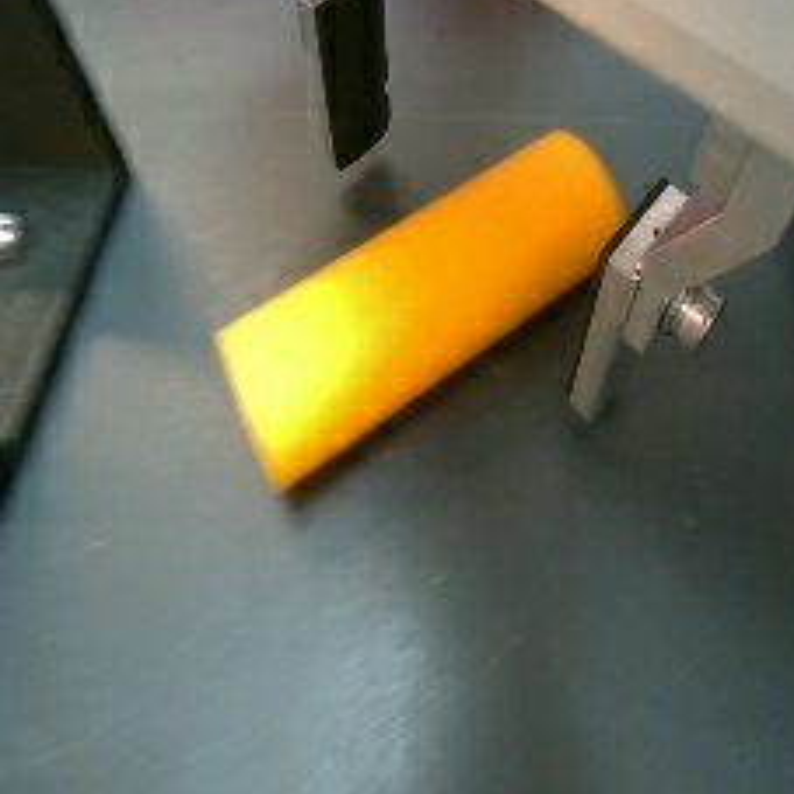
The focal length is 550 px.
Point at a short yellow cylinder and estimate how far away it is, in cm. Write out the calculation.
Location: (323, 365)
Endpoints: (243, 415), (612, 193)
Size in pixels = √((612 - 243)² + (415 - 193)²) = 431 px
True size ≈ 9.8 cm
Distance = focal length · true size / size in pixels = 550 · 9.8 / 431 = 12.5 cm
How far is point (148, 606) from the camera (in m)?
0.119
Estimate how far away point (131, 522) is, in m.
0.127
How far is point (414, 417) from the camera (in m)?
0.138
